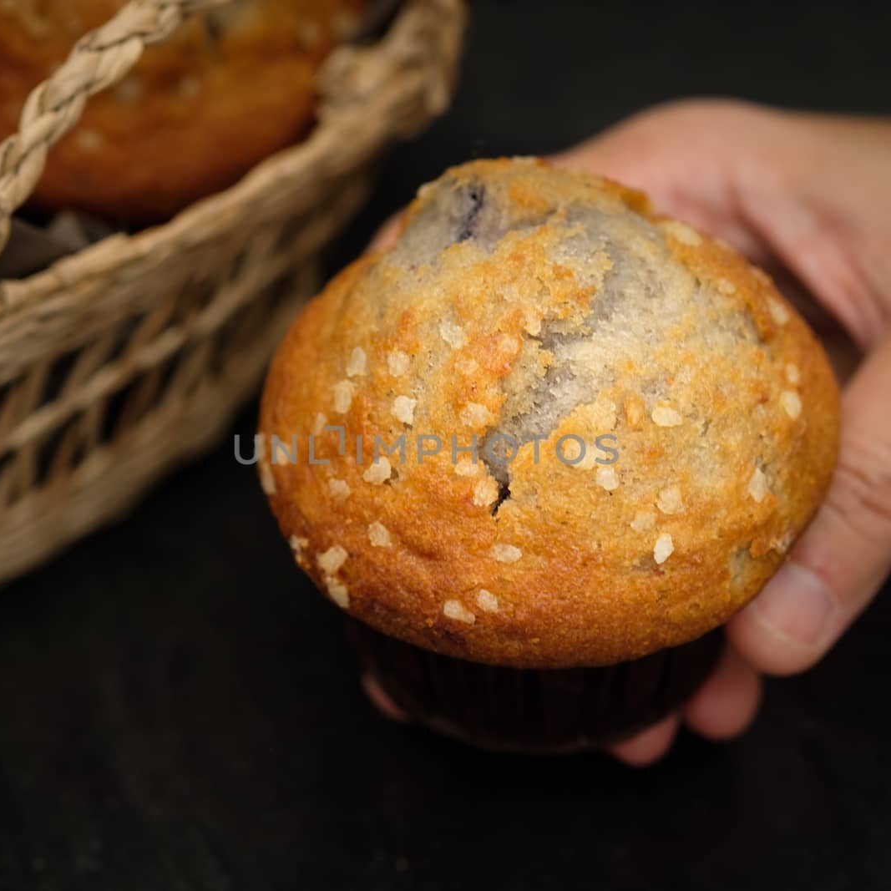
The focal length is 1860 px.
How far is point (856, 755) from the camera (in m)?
0.329
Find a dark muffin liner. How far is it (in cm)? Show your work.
Position in the image: (534, 692)
Opposite edges: (382, 690), (690, 695)
Span in pixels = sqrt((690 - 382)^2 + (695 - 690)^2) = 308 px
Physical span ≈ 5.0 cm
Distance from the camera = focal length * physical span / span in pixels = 1860 * 5.0 / 308 = 30.2 cm
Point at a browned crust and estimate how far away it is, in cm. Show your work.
Position in the image: (552, 505)
Opposite edges: (267, 481), (832, 465)
Span in pixels = sqrt((832 - 267)^2 + (481 - 465)^2) = 565 px
Physical span ≈ 8.1 cm
Distance from the camera = focal length * physical span / span in pixels = 1860 * 8.1 / 565 = 26.7 cm
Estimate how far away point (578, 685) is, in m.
0.292
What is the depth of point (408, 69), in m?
0.365
